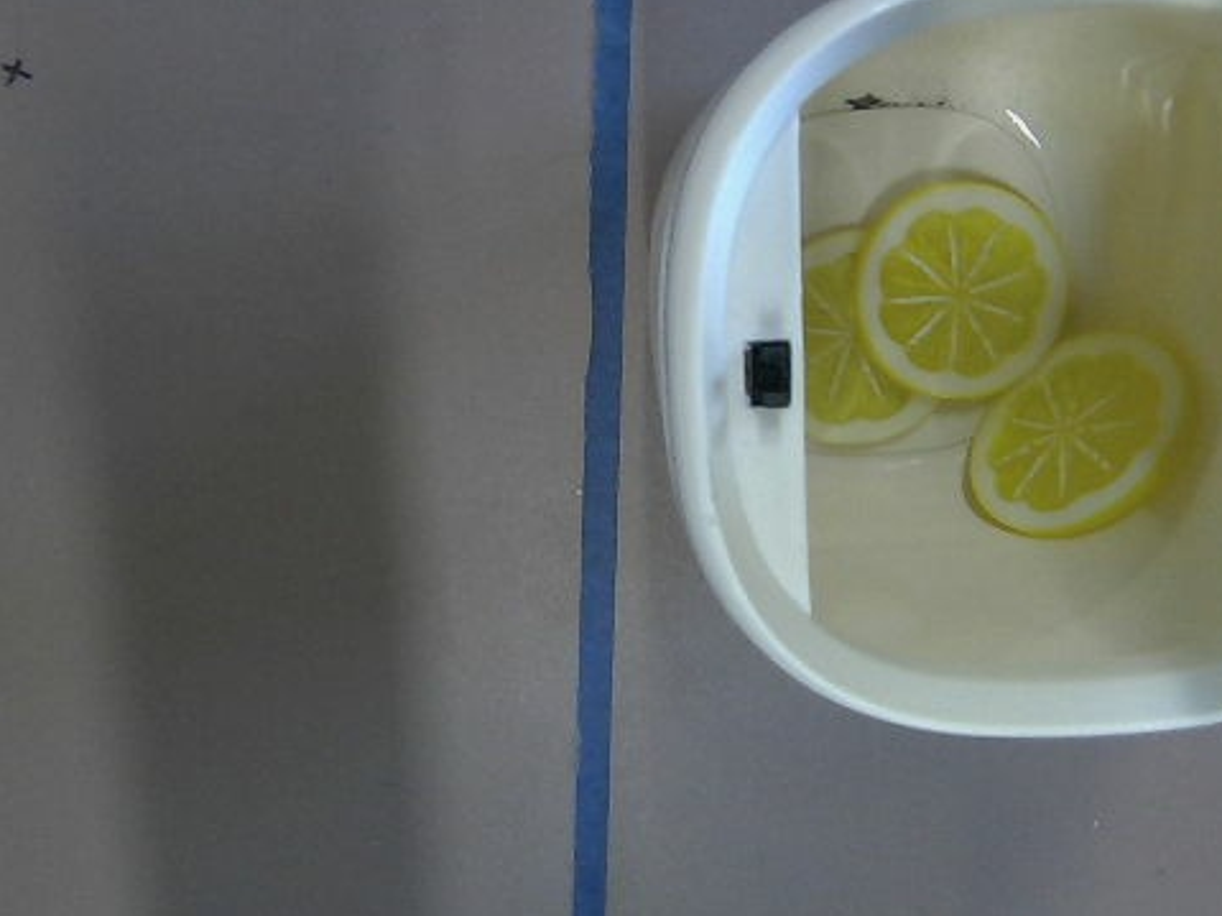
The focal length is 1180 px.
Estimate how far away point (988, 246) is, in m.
0.318
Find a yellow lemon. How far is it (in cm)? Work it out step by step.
Position in the image: (1070, 450)
Edges: (993, 518), (1175, 358)
Apparent size = √((1175 - 993)² + (518 - 358)²) = 242 px
True size ≈ 5.9 cm
Depth = focal length × true size / apparent size = 1180 × 5.9 / 242 = 28.8 cm
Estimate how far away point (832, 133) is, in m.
0.318
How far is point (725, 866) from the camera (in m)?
0.358
